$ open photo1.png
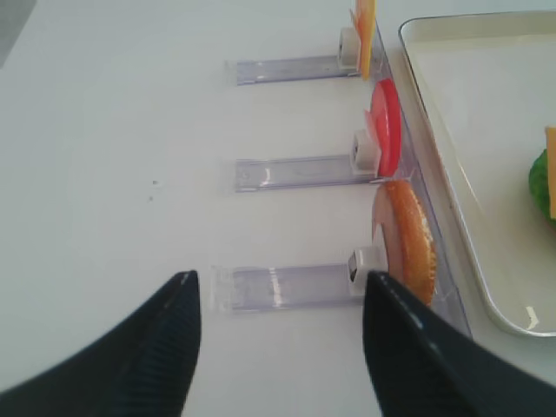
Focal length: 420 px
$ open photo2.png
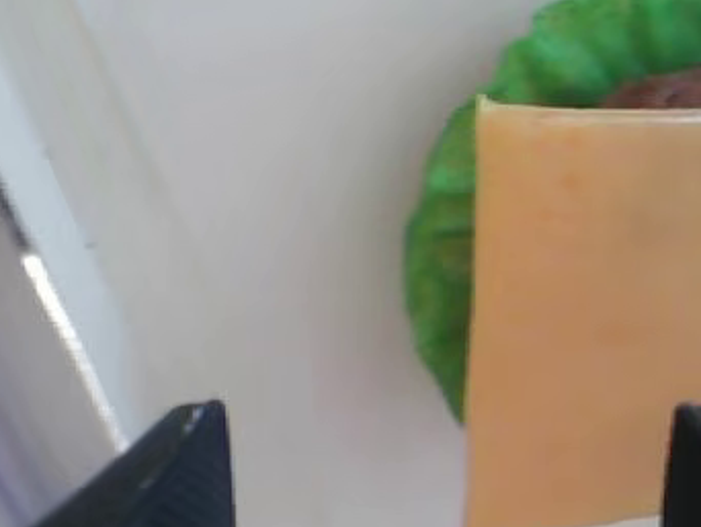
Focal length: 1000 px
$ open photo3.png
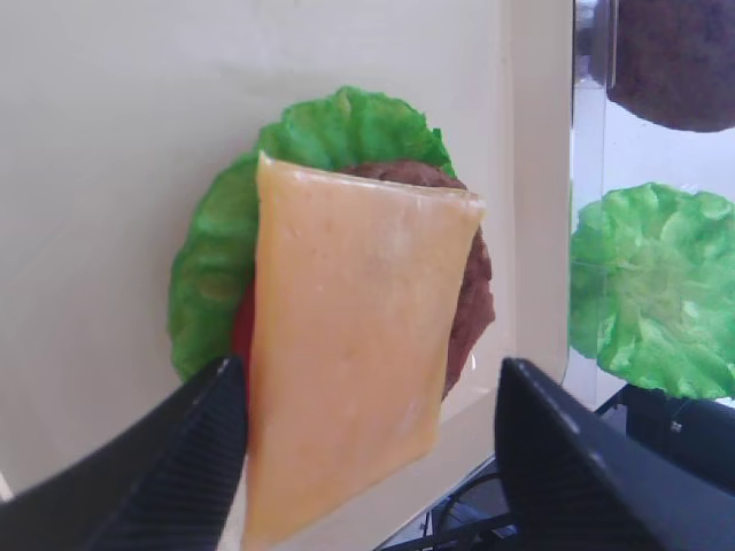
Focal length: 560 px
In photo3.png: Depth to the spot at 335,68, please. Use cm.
18.9 cm

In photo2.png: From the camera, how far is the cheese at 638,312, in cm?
19.1 cm

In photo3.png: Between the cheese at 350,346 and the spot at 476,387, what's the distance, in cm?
16.6 cm

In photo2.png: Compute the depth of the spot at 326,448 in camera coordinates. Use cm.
24.1 cm

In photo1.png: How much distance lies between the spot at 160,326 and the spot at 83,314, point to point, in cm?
28.4 cm

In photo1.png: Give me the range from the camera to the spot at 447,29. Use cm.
49.9 cm

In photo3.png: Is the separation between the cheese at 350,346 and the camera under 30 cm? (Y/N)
Y

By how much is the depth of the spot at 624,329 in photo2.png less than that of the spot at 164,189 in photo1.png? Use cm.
20.7 cm

